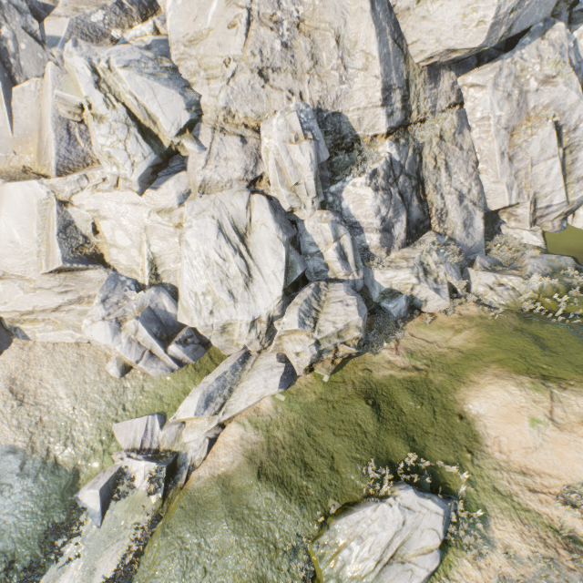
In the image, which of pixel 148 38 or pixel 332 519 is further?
pixel 148 38

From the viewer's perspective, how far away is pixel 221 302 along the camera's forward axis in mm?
11742

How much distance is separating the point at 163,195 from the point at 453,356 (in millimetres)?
13699

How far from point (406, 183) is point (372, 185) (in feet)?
6.26

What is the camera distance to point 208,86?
12344mm

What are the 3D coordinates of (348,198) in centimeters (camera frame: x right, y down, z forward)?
(249, -409, 1276)

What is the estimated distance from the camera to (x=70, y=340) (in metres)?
13.5

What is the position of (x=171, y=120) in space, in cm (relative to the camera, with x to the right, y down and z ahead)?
(-496, -707, 1207)

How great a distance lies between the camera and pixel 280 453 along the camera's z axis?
9945mm

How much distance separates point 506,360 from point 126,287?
1541 centimetres

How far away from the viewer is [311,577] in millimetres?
7680

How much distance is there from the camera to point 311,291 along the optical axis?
11.7 m

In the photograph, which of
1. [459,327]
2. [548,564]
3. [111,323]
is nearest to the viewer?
[548,564]

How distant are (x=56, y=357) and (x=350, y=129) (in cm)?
1658

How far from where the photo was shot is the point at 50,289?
43.3ft

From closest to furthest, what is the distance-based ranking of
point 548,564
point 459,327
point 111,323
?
point 548,564 < point 459,327 < point 111,323

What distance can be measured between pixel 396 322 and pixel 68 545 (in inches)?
559

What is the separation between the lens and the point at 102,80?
11625 mm

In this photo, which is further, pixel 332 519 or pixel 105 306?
pixel 105 306

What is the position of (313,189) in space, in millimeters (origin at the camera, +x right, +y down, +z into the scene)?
(913, -4154, 11922)

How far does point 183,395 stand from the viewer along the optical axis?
40.2ft

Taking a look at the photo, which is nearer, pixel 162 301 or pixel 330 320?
pixel 330 320

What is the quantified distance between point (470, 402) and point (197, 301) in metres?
10.6
